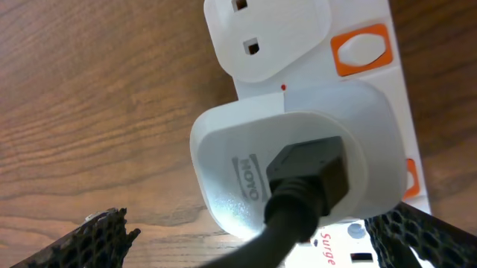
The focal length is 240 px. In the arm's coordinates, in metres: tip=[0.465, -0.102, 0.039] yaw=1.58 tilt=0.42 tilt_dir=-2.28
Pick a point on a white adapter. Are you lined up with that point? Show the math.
White adapter: pixel (229, 158)
Where the gripper would land: (235, 221)
Error right in the picture ≈ 0.001 m
Error up in the picture ≈ 0.029 m
Picture right, in the arm's axes = (cos(yaw), sin(yaw)) = (cos(1.58), sin(1.58)) = (-0.009, 1.000)
Picture up, in the arm's axes = (-sin(yaw), cos(yaw)) = (-1.000, -0.009)
Move = error right × picture right + error up × picture up = 0.001 × (-0.009, 1.000) + 0.029 × (-1.000, -0.009) = (-0.029, 0.001) m
Goal = tip + move = (0.465, -0.102) + (-0.029, 0.001) = (0.436, -0.101) m
Distance to move = √((-0.029)² + 0.001²) = 0.029 m
Lined up (within 0.02 m)? 0.029 ≥ 0.02, so no
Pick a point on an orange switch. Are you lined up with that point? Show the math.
Orange switch: pixel (361, 48)
Where the gripper would land: (235, 221)
Error right in the picture ≈ 0.043 m
Error up in the picture ≈ 0.067 m
Picture right, in the arm's axes = (cos(yaw), sin(yaw)) = (cos(1.58), sin(1.58)) = (-0.009, 1.000)
Picture up, in the arm's axes = (-sin(yaw), cos(yaw)) = (-1.000, -0.009)
Move = error right × picture right + error up × picture up = 0.043 × (-0.009, 1.000) + 0.067 × (-1.000, -0.009) = (-0.067, 0.042) m
Goal = tip + move = (0.465, -0.102) + (-0.067, 0.042) = (0.398, -0.060) m
Distance to move = √((-0.067)² + 0.042²) = 0.079 m
Lined up (within 0.02 m)? 0.079 ≥ 0.02, so no
